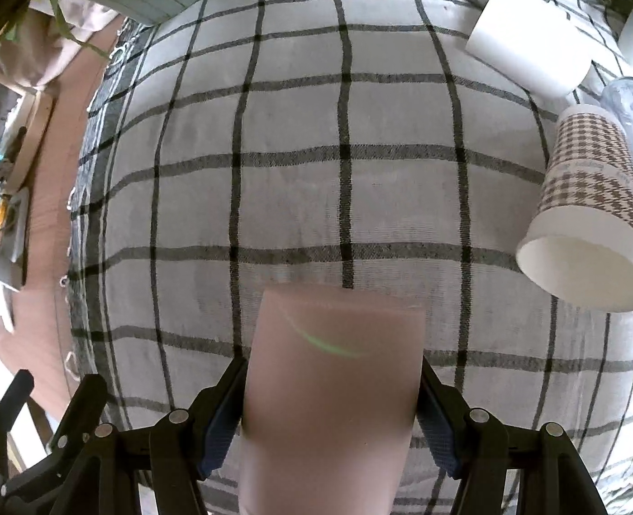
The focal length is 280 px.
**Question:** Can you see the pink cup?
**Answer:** Yes

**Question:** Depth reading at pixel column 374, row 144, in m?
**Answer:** It's 0.136 metres away.

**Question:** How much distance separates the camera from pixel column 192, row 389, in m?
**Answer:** 0.150 metres or so.

